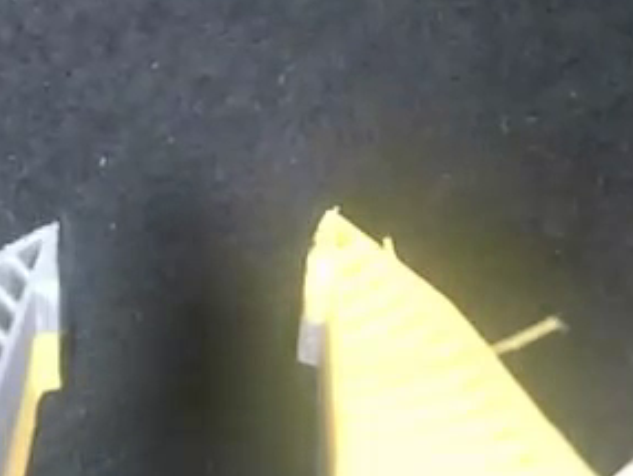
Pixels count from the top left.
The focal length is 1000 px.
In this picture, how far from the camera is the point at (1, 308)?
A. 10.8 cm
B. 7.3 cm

A.

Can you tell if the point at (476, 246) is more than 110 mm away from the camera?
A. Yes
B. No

A.

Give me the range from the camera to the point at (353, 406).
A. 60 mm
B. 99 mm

B.

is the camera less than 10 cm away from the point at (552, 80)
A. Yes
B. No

B.

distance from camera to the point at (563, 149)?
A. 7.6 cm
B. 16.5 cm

B.

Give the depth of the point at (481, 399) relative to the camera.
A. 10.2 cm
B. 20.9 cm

A.

